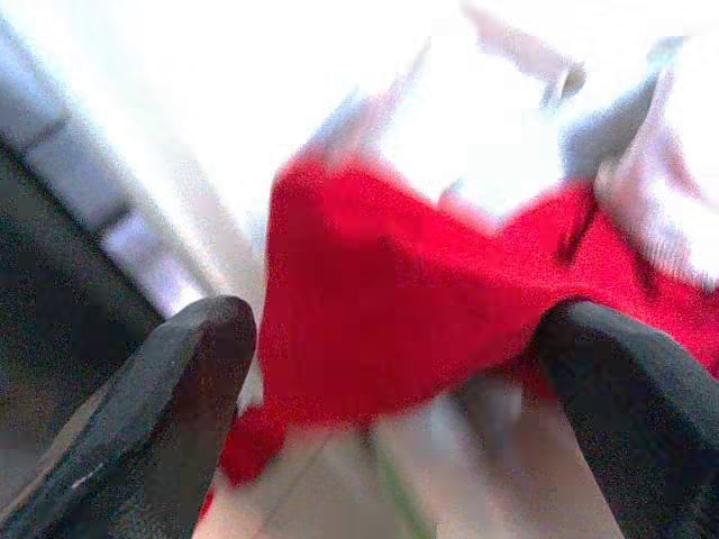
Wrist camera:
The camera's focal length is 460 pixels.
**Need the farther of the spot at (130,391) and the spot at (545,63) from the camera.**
The spot at (545,63).

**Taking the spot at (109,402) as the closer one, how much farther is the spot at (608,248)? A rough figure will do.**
16 cm.

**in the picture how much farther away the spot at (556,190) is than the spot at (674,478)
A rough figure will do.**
21 cm.

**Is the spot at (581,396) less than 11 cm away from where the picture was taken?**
Yes.

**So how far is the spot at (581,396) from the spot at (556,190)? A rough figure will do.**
21 cm.

